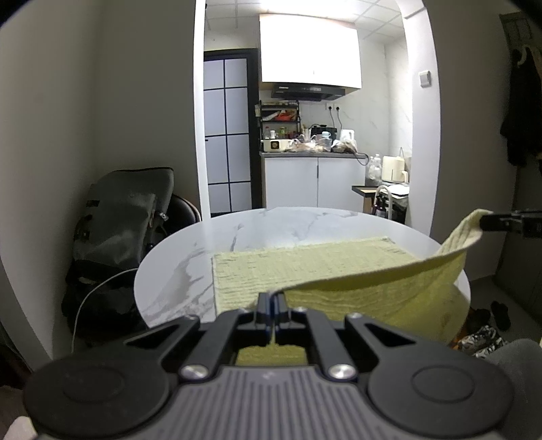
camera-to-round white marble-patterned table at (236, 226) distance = 55 centimetres
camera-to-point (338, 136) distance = 244 centimetres
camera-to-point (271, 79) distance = 196 centimetres
